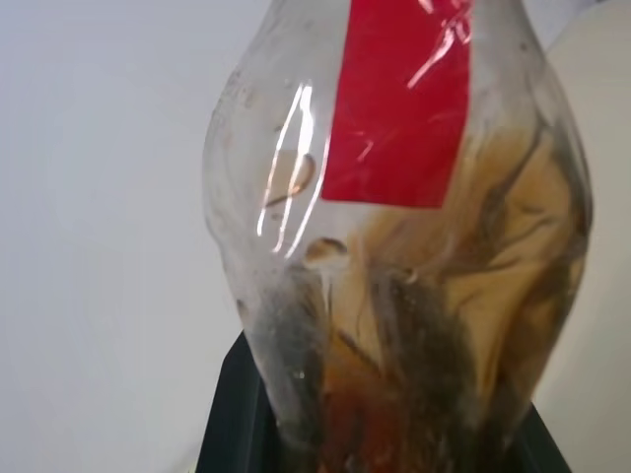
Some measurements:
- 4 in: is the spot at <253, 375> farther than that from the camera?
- no
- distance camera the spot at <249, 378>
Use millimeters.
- Close to 67 mm.
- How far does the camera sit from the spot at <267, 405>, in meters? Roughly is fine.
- That's 0.06 m.
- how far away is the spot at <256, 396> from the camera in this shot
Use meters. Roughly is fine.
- 0.06 m or so.
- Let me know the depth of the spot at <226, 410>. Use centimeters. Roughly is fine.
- It's 7 cm away.
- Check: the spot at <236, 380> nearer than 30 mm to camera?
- no
